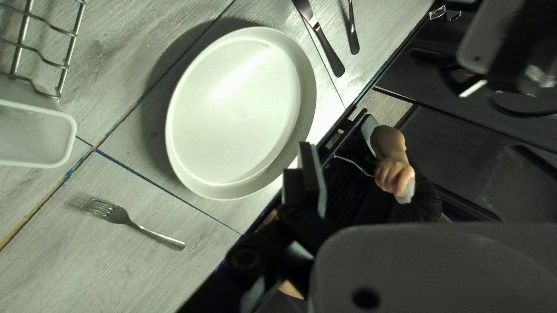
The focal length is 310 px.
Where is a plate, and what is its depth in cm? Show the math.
Pixel: (238, 113)
Edges: (195, 193), (285, 33)
Span in the image = √((285 - 195)² + (193 - 33)²) = 184 px
Actual span ≈ 25.1 cm
Depth = focal length · actual span / span in the image = 310 · 25.1 / 184 = 42.3 cm
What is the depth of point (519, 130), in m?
1.227
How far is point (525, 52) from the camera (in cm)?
27.7
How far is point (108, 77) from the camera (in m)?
0.326
